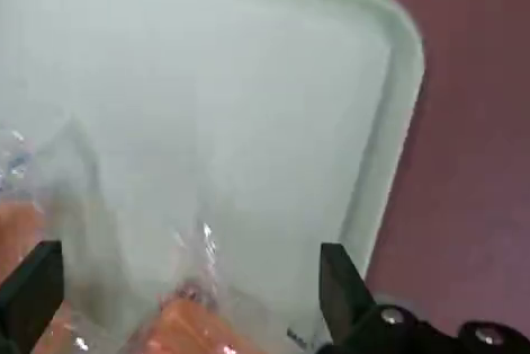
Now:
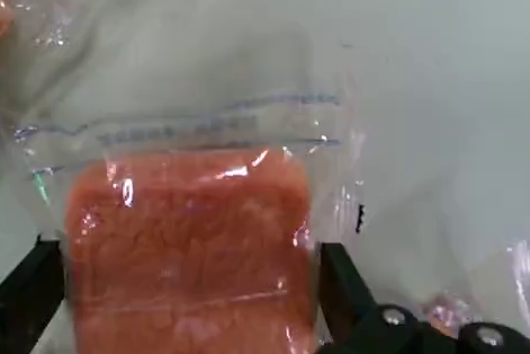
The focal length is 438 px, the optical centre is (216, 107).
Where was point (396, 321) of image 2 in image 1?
on the gripper
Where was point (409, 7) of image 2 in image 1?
[93, 74]
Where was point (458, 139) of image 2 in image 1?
[160, 155]
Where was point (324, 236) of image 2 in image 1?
[86, 255]
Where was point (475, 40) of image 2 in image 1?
[146, 81]
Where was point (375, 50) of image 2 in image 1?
[79, 110]
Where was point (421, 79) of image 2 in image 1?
[118, 120]
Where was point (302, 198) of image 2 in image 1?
[5, 229]
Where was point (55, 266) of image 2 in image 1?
on the gripper
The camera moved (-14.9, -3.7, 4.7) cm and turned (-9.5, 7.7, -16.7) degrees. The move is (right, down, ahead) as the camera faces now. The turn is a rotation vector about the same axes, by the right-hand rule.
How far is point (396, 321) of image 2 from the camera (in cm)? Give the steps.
Same point in image 1: it moves with the camera, so can't triangulate
Estimated depth ≈ 9.3 cm
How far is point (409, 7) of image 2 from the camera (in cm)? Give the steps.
Same point in image 1: (93, 74)
Lens distortion: small
Corrected for the turn = (93, 74) rotated by (9.5, -7.7, 16.7) degrees = (49, -49)
Shift in x = 49 − 409 = -360 px
Pixels from centre = 49 − 216 = -167 px
Depth = (focal length × move right − pixels from centre × move ahead) ÷ shift = (438 × (-14.9) − (-167) × 4.7) ÷ (-360) = (-6526.2 − (-784.9)) ÷ (-360) = -5741.3 ÷ (-360) = 15.9 cm
